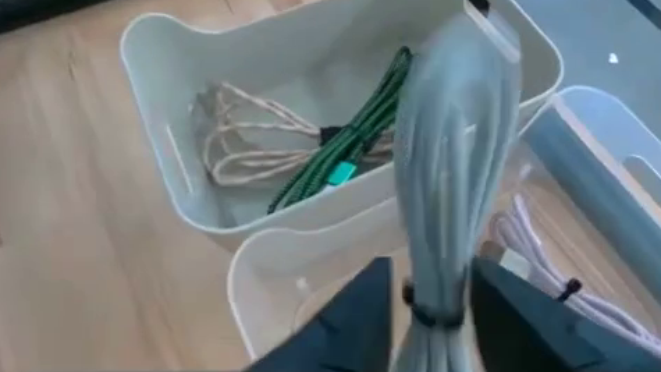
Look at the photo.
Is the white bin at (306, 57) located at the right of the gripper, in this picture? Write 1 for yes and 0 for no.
0
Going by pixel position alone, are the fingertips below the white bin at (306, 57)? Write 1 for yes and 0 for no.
1
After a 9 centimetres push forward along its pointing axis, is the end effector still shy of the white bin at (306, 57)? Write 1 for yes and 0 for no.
1
